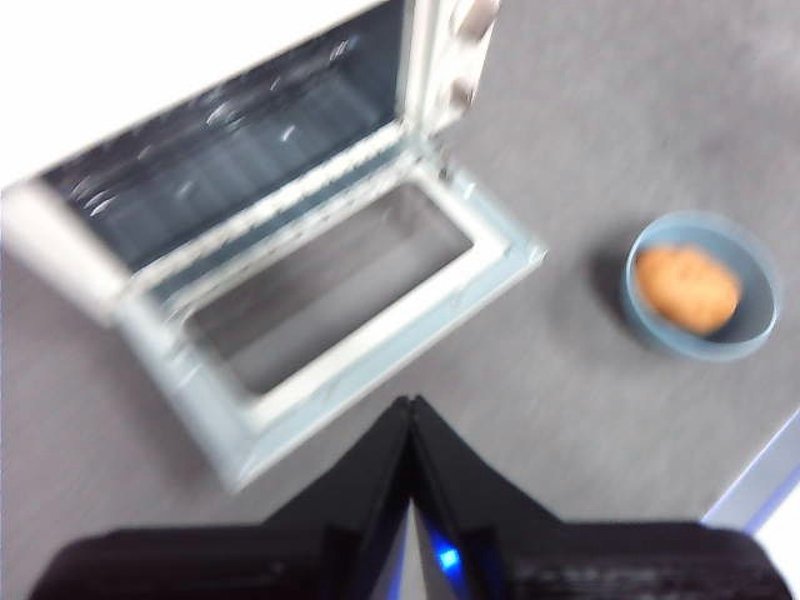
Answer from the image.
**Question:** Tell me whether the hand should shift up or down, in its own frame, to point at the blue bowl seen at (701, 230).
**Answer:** down

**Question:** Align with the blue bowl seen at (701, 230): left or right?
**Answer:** right

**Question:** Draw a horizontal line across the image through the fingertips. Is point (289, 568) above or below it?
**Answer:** below

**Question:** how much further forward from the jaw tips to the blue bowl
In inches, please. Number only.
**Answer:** 14.1

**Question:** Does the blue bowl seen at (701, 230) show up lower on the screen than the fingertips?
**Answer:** no

